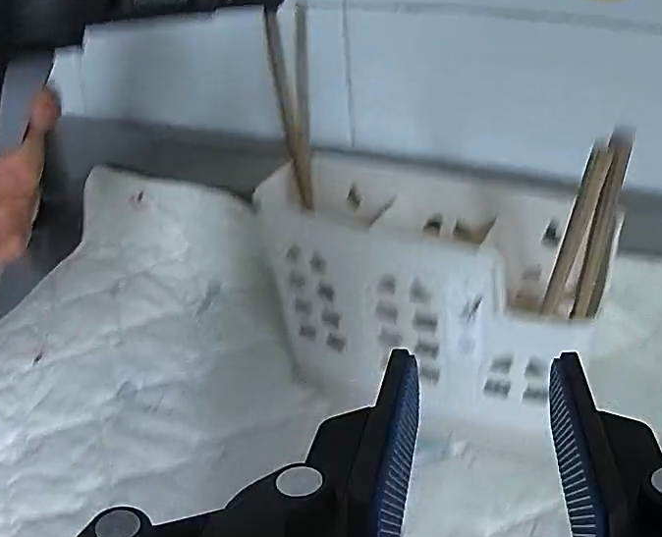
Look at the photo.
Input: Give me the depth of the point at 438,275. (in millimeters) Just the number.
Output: 288
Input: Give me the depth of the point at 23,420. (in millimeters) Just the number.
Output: 406
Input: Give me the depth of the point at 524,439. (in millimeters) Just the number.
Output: 329
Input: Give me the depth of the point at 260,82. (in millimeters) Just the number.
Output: 465
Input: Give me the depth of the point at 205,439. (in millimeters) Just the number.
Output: 381
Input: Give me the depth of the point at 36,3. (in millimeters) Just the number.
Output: 161
